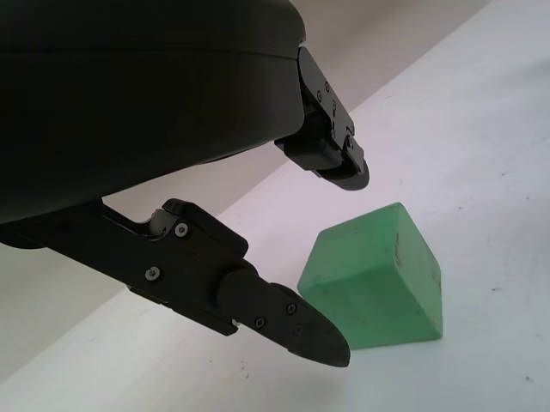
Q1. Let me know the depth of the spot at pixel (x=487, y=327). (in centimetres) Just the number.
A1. 13.4

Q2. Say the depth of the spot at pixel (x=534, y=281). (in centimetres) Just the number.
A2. 13.6

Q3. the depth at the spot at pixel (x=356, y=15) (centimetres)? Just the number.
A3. 49.5

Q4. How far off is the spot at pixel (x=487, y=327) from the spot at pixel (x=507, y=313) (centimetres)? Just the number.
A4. 0.9

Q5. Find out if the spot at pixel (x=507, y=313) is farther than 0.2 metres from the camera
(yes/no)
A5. No.

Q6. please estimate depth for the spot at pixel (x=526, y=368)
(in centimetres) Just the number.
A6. 11.7

